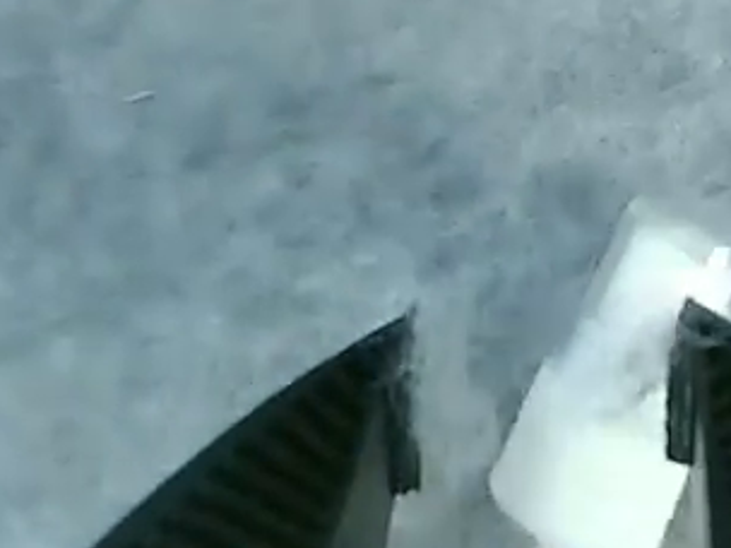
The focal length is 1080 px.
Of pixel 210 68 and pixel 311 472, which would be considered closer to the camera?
pixel 311 472

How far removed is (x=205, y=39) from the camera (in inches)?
5.35

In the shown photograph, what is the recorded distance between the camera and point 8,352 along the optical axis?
155 millimetres

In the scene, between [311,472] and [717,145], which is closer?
[311,472]

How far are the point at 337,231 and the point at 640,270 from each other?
0.04m

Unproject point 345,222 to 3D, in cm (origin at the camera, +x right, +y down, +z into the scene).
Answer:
(-0.3, -0.7, 14.1)

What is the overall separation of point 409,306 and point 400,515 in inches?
1.21

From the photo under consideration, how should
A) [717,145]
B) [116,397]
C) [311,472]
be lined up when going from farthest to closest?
1. [116,397]
2. [717,145]
3. [311,472]

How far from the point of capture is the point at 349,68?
5.27 inches

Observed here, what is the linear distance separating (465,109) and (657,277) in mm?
32

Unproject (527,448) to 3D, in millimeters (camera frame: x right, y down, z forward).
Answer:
(21, 23, 143)

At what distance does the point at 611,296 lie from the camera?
0.449 feet

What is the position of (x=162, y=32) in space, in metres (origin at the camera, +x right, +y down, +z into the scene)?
(-0.025, -0.030, 0.136)

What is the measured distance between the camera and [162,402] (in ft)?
0.50

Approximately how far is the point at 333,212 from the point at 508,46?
31 mm

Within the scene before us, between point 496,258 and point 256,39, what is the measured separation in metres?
0.04

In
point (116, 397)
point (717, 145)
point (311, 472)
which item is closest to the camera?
point (311, 472)

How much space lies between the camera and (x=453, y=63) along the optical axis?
13.2 centimetres

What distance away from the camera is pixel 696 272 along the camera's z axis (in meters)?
0.13

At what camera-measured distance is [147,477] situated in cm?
15.8

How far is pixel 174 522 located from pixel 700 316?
0.07m

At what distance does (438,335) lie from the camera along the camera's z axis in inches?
5.65
